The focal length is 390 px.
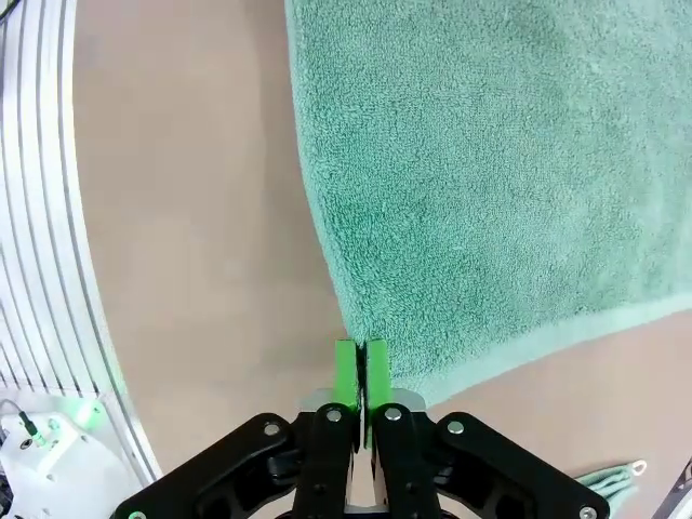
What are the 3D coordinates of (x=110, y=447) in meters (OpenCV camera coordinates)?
(-0.300, 0.228, 0.397)

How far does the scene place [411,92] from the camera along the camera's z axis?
0.555 feet

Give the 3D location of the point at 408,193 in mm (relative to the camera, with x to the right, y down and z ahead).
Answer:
(29, -36, 186)

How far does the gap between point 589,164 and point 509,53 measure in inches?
3.01

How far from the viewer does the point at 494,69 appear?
0.544 ft

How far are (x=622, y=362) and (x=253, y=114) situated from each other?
30.7 cm

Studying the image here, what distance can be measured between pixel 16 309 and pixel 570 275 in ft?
1.789

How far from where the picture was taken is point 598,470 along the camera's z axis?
0.291 m

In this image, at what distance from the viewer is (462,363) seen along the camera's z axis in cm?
22.0

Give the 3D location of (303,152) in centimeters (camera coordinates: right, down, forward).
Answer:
(-2.1, -5.4, 17.8)

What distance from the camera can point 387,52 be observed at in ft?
0.530

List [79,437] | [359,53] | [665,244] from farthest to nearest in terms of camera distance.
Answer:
[79,437] → [665,244] → [359,53]

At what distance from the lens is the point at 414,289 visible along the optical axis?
200 mm

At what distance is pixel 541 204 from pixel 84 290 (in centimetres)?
40.8

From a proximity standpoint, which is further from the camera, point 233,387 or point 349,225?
point 233,387

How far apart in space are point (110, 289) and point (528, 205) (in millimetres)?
239

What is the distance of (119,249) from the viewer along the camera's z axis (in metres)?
0.195

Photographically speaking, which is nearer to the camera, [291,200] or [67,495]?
[291,200]

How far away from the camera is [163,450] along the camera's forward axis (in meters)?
0.242

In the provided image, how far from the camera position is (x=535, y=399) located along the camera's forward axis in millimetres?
248

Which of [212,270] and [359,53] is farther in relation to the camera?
[212,270]

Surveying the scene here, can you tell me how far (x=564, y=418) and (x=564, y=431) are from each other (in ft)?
0.054

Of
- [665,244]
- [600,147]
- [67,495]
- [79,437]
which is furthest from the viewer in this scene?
[79,437]
